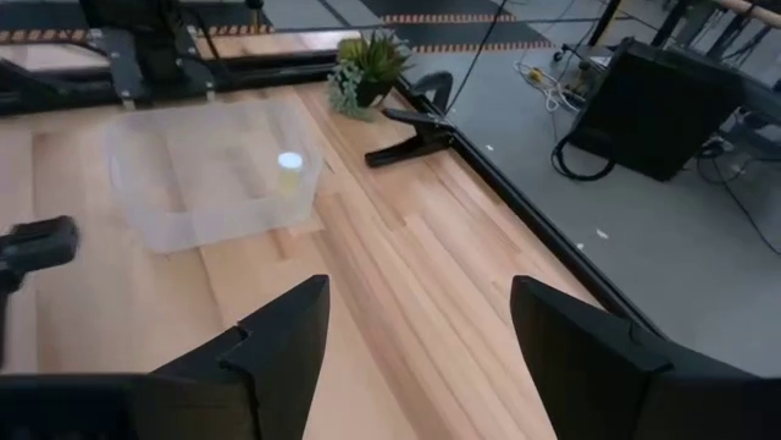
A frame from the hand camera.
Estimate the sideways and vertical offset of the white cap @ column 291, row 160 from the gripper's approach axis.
118mm left; 33mm down.
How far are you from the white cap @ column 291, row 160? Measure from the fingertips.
356mm.
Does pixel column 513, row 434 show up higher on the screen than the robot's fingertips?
No.
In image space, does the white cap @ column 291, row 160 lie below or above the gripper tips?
Above.
